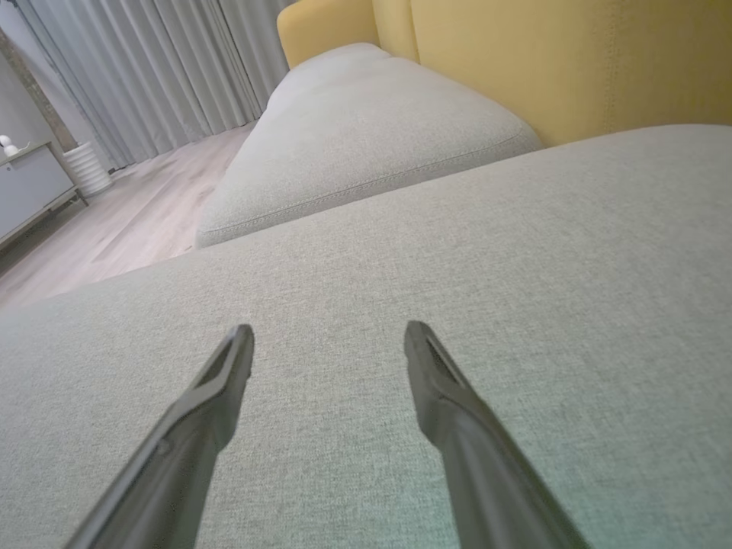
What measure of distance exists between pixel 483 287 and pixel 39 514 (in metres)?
0.27

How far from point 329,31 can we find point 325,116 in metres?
2.04

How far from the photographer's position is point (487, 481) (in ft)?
0.20

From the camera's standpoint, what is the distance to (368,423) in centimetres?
16.9

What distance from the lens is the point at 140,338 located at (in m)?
0.27

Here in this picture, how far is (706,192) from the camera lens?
26.1 centimetres

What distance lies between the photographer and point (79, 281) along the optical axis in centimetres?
145.7

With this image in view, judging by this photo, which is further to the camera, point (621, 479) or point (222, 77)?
point (222, 77)

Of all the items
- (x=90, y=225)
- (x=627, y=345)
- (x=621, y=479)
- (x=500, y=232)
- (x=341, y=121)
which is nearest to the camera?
(x=621, y=479)

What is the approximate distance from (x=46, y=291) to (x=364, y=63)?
1.59 m

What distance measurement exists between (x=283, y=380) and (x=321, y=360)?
24mm

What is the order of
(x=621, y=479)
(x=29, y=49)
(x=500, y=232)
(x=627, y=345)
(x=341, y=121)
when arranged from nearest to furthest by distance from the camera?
1. (x=621, y=479)
2. (x=627, y=345)
3. (x=500, y=232)
4. (x=341, y=121)
5. (x=29, y=49)

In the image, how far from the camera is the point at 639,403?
0.505 feet

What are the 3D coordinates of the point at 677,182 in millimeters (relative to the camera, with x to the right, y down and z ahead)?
(212, -62, 278)

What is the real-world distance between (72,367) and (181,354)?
0.345ft

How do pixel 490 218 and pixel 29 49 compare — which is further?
pixel 29 49

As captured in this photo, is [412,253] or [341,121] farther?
[341,121]

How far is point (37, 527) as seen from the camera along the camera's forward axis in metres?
0.16

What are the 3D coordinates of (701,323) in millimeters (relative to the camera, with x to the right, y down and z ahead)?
(149, 22, 178)

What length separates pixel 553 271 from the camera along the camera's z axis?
0.736ft

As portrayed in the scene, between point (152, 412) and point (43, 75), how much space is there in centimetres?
410.6

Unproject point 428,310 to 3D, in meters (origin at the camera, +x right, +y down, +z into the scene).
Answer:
(0.035, 0.021, 0.219)

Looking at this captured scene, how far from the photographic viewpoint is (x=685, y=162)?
30.3cm
